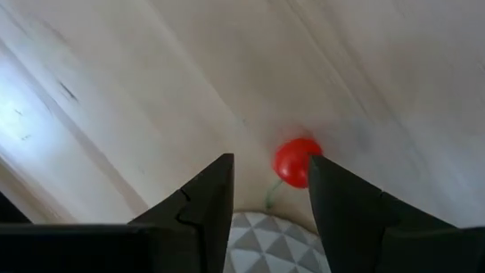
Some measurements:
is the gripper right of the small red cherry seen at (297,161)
no
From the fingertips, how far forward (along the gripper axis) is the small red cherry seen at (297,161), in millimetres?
Counting only the direction the gripper points, the small red cherry seen at (297,161) is ahead of the jaw tips by 26 millimetres.
